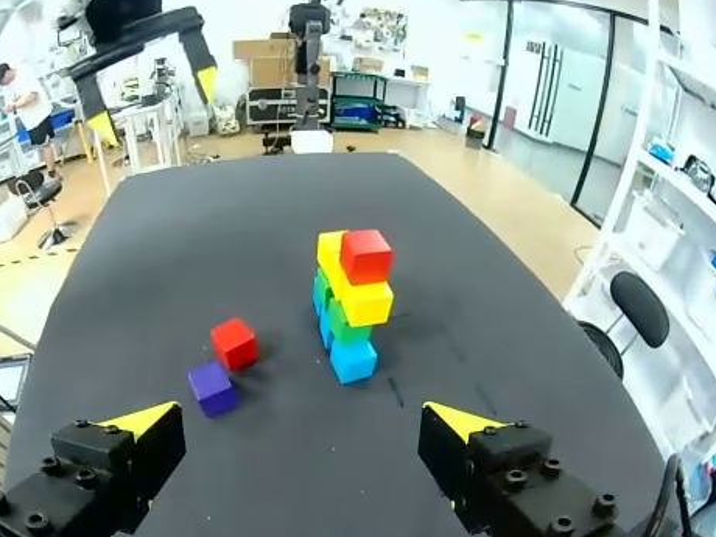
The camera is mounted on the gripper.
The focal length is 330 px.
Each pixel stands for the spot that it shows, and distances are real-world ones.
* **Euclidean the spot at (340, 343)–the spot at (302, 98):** 245.8 cm.
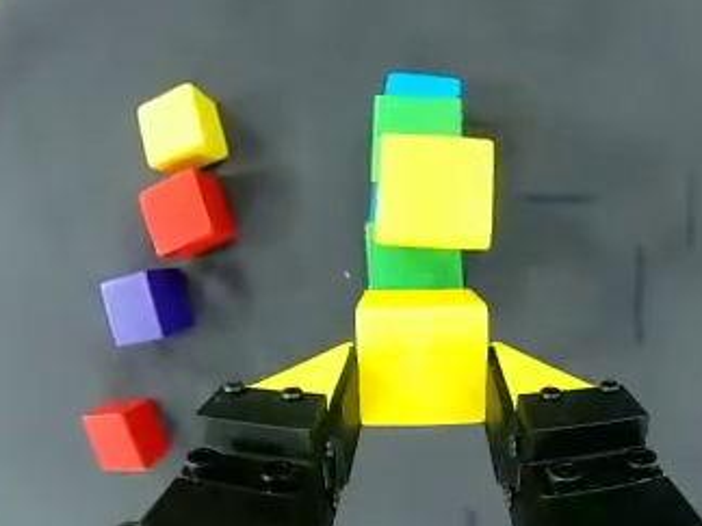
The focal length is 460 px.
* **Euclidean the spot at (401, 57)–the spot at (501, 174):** 7.4 cm.
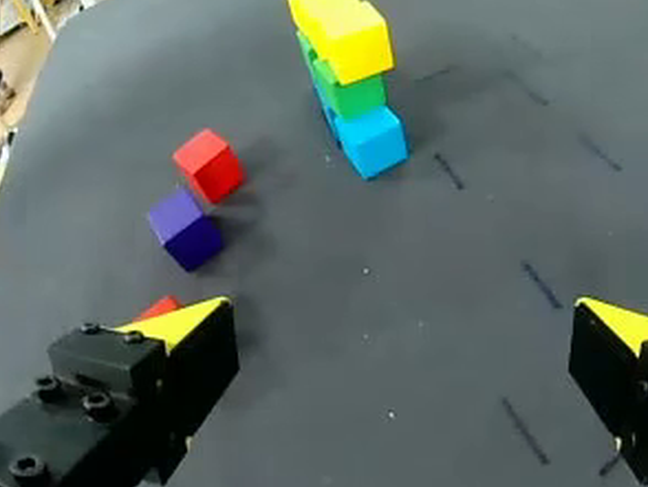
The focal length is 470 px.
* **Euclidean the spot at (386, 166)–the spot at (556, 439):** 17.8 cm.
